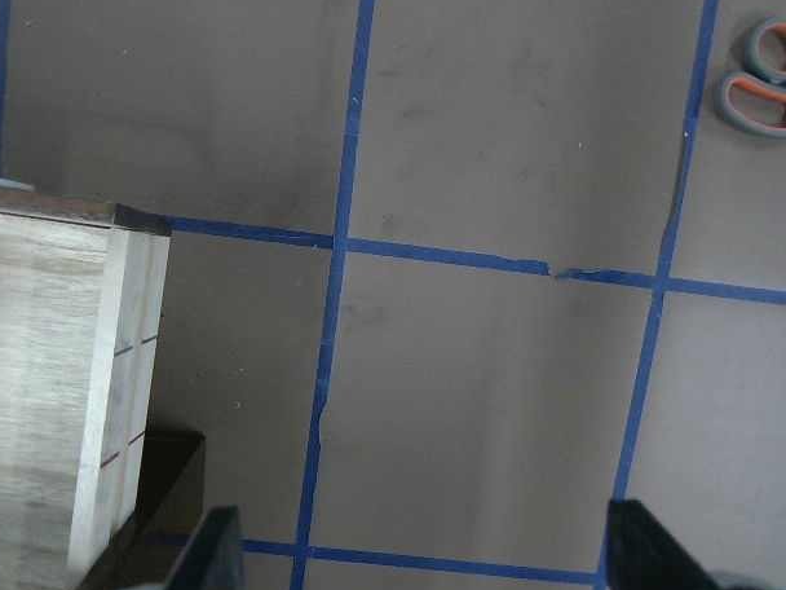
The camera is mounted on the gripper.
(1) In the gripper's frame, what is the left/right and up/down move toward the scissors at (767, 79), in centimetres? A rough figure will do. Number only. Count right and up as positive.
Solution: 26, 18
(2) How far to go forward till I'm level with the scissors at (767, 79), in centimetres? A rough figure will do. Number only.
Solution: 28
